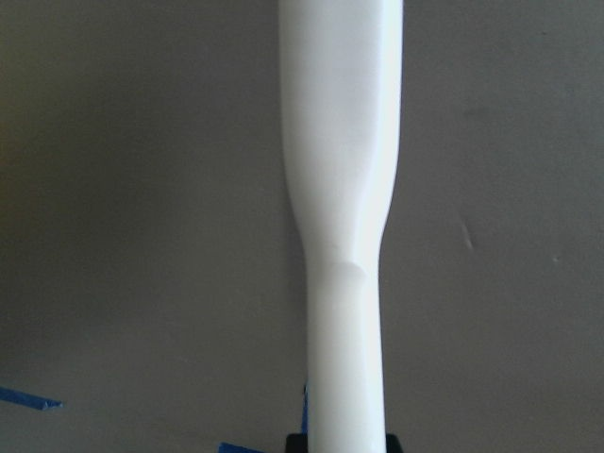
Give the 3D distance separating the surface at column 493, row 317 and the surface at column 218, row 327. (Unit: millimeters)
167 mm

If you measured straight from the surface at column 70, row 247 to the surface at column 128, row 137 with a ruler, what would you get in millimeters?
89 mm

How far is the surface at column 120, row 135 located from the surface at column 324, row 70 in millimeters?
203 mm

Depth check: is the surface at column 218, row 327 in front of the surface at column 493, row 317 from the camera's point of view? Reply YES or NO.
NO

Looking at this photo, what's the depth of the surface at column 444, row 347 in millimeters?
253 mm

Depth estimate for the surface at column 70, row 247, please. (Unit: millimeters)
303 mm

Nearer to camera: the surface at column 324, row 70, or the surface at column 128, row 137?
The surface at column 324, row 70

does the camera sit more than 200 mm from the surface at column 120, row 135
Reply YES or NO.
YES

